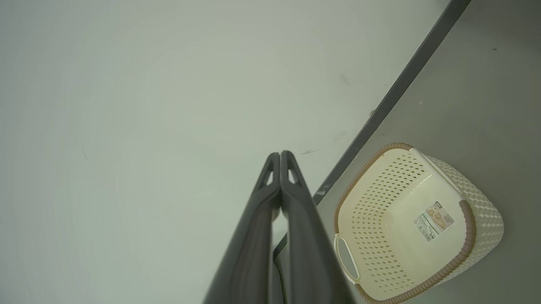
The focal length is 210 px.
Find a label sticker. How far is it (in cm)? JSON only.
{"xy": [434, 220], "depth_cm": 39.4}
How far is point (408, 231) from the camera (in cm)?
43.8
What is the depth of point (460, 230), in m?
0.349
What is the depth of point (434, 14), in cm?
42.9
